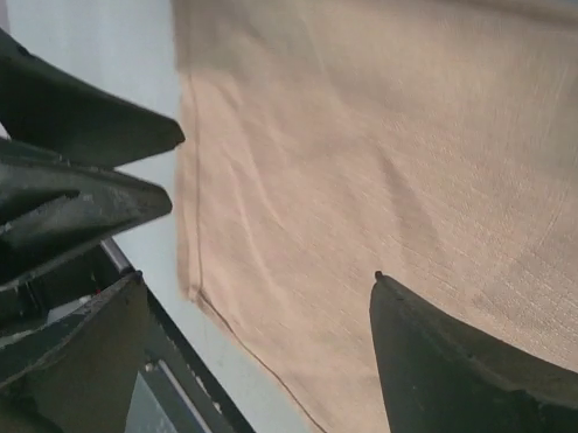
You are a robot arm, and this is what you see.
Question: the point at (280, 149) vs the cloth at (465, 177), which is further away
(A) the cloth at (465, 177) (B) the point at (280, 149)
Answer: (B)

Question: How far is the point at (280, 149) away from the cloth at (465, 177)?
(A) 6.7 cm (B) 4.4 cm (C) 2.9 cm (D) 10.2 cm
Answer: (D)

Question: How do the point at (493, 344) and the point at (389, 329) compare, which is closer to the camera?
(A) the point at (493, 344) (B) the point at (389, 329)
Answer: (A)

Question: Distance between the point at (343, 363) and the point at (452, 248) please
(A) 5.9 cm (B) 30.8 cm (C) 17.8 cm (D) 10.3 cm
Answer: (D)

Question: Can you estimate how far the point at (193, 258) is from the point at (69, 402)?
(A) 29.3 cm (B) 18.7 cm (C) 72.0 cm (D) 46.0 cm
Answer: (A)

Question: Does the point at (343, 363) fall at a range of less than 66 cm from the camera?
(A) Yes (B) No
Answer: (A)

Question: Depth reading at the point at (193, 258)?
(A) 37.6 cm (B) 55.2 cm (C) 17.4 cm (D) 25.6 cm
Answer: (A)

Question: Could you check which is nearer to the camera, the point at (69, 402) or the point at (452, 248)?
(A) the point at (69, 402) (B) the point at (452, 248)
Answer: (A)

